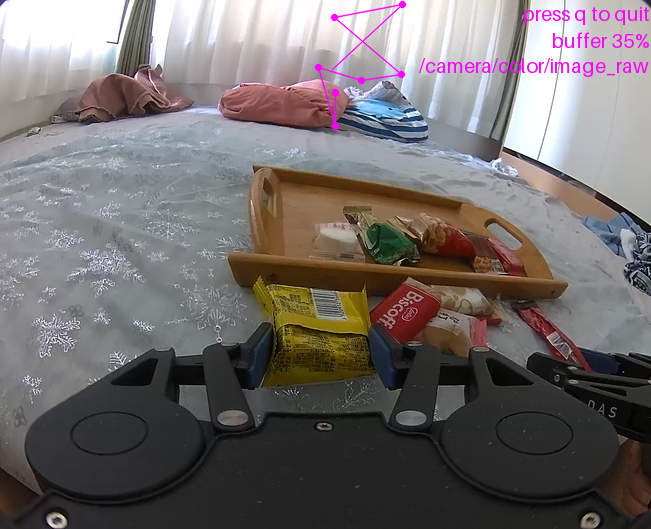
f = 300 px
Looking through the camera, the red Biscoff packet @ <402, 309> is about 196 mm away.
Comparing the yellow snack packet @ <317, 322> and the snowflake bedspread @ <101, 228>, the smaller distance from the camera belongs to the yellow snack packet.
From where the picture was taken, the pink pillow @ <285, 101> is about 1035 mm away.
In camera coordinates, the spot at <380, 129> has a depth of 1269 mm.
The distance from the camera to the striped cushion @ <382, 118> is 1282 mm.
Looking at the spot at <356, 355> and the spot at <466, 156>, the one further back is the spot at <466, 156>.
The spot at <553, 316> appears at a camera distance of 257 mm.
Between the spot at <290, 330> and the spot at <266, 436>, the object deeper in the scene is the spot at <290, 330>.
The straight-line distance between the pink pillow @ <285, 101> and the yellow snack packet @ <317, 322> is 1089 mm.
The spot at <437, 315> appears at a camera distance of 195 mm.
